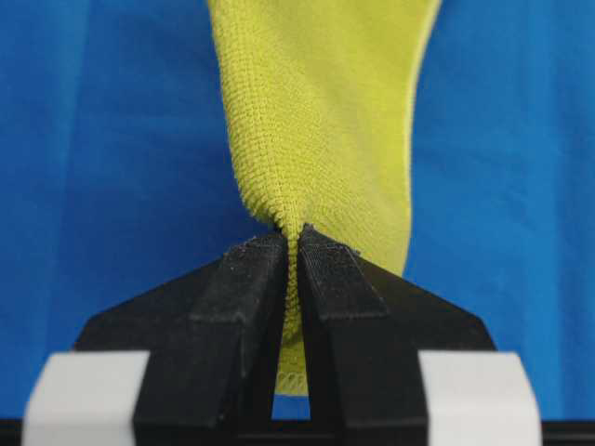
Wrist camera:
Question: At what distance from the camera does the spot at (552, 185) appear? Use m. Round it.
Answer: 0.25 meters

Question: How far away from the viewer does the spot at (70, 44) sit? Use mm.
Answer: 268 millimeters

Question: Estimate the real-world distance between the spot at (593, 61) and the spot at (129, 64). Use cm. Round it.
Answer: 20 centimeters

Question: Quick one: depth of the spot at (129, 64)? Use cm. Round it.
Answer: 26 centimeters

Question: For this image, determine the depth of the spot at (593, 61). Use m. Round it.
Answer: 0.26 meters

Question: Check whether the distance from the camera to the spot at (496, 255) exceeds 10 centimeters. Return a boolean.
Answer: true

